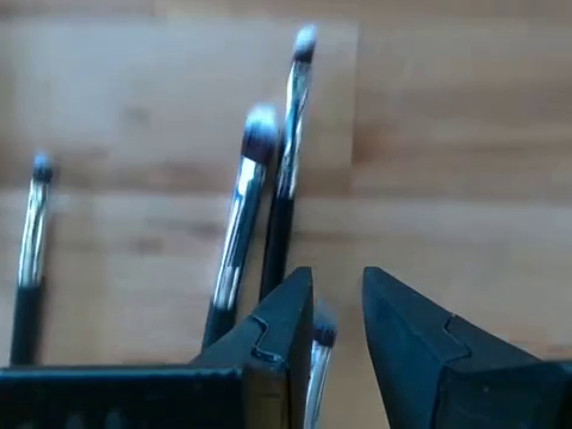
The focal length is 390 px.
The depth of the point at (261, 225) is 0.114 m.
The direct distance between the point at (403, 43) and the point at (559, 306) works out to 0.090 m.
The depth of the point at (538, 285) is 0.111 m.
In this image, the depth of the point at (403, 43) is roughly 0.094 m.
